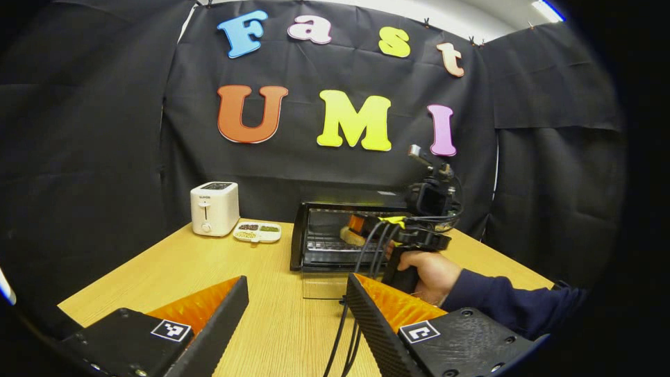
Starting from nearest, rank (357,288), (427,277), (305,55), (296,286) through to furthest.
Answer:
(357,288) → (427,277) → (296,286) → (305,55)

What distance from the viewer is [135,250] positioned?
1.927 ft

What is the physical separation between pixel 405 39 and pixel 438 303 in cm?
132.6

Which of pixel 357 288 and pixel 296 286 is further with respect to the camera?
pixel 296 286

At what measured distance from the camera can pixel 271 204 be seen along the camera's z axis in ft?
2.826

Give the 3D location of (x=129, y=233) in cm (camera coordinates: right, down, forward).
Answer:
(-77.8, 21.0, 56.1)

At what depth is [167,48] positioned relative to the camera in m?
0.574

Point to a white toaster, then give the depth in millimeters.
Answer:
(214, 207), 541 millimeters

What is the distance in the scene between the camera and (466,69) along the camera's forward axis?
952 millimetres

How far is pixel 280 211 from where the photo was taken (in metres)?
0.871

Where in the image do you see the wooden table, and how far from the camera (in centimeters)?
(167,280), 30.7 centimeters

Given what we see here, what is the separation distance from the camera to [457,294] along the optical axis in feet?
0.721

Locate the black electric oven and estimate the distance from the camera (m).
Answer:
(327,228), 0.612 m

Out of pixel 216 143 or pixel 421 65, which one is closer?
pixel 216 143

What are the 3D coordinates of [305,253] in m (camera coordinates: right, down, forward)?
(-0.061, 0.159, 0.458)

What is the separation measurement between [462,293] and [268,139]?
84.1 cm

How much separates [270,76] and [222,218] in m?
0.710

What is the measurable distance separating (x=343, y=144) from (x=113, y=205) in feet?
3.136

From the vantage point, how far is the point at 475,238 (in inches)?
40.84

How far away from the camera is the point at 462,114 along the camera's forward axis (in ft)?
3.202
